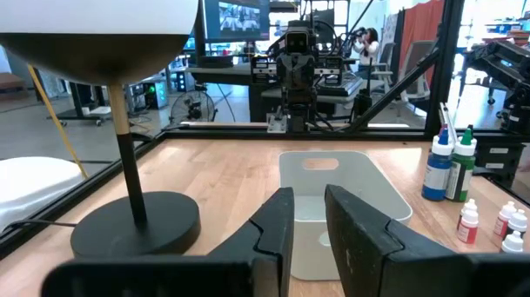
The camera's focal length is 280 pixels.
### Is my hand over to the right of the green-tipped bottle near x=465, y=148? Return JSON.
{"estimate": false}

### Which way along the left-right axis of the frame is the hand from the blue-capped bottle near x=438, y=169? Return JSON.
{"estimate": "left"}

